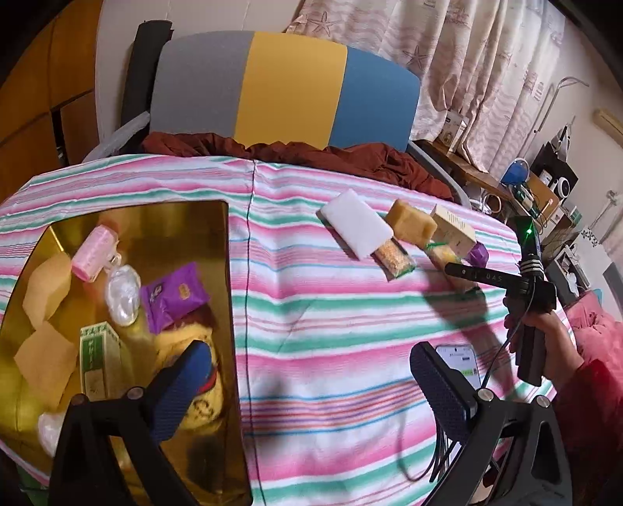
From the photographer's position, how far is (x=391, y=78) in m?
0.72

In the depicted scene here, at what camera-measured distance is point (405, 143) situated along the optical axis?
927mm

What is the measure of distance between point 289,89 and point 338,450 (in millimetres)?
998

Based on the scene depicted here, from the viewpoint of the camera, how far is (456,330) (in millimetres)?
270

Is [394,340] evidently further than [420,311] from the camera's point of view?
No

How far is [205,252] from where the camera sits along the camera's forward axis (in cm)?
25.8

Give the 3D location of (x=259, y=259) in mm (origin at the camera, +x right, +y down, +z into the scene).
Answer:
(-57, -14, 267)

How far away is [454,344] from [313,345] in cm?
18.6

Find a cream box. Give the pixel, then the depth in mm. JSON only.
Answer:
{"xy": [454, 230], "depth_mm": 364}

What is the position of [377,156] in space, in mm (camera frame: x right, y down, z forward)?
(190, -323, 594)

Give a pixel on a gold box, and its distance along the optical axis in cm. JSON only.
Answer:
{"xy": [117, 218], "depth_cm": 21.4}

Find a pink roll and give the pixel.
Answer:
(94, 253)

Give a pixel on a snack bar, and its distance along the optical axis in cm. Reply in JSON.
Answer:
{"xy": [395, 261], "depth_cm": 29.7}

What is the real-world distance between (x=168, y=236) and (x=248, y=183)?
0.533ft

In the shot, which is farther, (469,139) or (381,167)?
(469,139)

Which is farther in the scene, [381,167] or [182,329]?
[381,167]

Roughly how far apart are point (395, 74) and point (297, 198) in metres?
0.90

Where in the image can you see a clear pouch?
[125, 294]

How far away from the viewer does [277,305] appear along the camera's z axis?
0.24 meters

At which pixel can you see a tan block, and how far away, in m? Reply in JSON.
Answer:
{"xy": [411, 224], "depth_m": 0.345}

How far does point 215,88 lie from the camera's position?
644 mm

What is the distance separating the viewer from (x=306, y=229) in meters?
0.32

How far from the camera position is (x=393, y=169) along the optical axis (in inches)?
25.66
